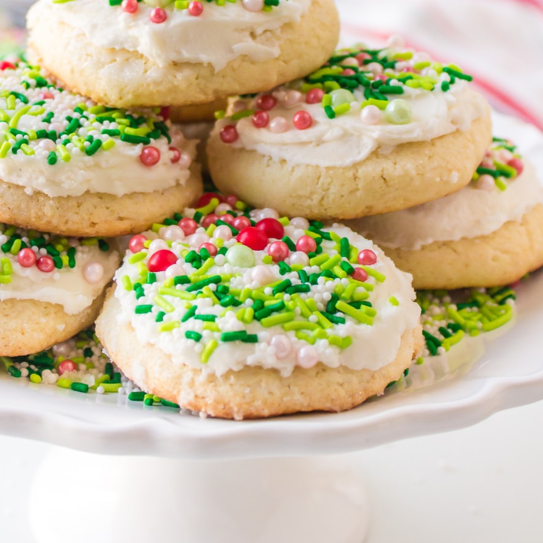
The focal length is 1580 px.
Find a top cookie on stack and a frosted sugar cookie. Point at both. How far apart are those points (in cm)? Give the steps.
Top cookie on stack: at (181, 19), depth ≈ 38.3 cm
Frosted sugar cookie: at (258, 315), depth ≈ 35.0 cm
Gap in the image plane ≈ 6.8 cm
Depth gap = 38.3 - 35.0 = 3.3 cm
Total distance = √(gap in the image plane² + depth gap²) = √(6.8² + 3.3²) = 7.6 cm
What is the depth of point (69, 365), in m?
0.369
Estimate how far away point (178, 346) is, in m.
0.347
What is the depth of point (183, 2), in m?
0.386
